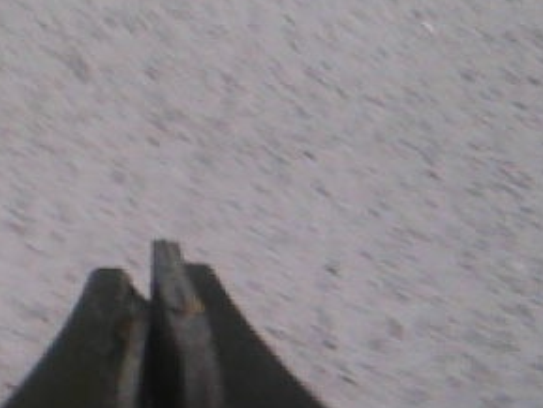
What is the depth value of the spot at [273, 237] (millimetres)? No need to be exact. Format: JSON
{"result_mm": 230}

depth from camera for the spot at [427, 311]
Use millimetres. No need to be exact. Format: JSON
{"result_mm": 227}

Is the gap between the camera and the spot at [318, 188] smaller than 400 mm? Format: JSON
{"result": true}

How far do you reckon the spot at [318, 188] is from the spot at [463, 380] (millimetres)? No need to be exact. Format: JSON
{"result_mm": 56}

